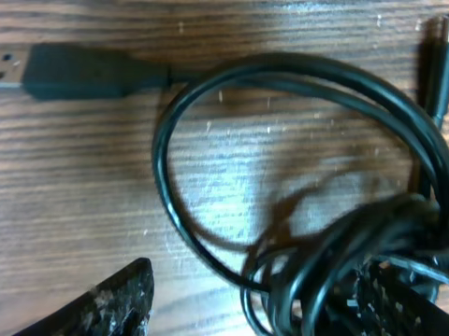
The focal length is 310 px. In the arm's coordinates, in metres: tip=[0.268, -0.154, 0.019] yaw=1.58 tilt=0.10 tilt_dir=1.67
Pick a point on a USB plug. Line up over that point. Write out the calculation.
USB plug: at (2, 66)
Going straight down, the gripper lands at: (250, 221)
Gap right in the picture ≈ -0.072 m
Gap up in the picture ≈ 0.060 m
Picture right, in the arm's axes = (cos(yaw), sin(yaw)) = (cos(1.58), sin(1.58)) = (-0.009, 1.000)
Picture up, in the arm's axes = (-sin(yaw), cos(yaw)) = (-1.000, -0.009)
Move = gap right × picture right + gap up × picture up = -0.072 × (-0.009, 1.000) + 0.060 × (-1.000, -0.009) = (-0.059, -0.073) m
Target = tip + move = (0.268, -0.154) + (-0.059, -0.073) = (0.209, -0.227) m
Length of the move = √((-0.059)² + (-0.073)²) = 0.094 m
Lined up already (within 0.02 m)? 0.094 ≥ 0.02, so no
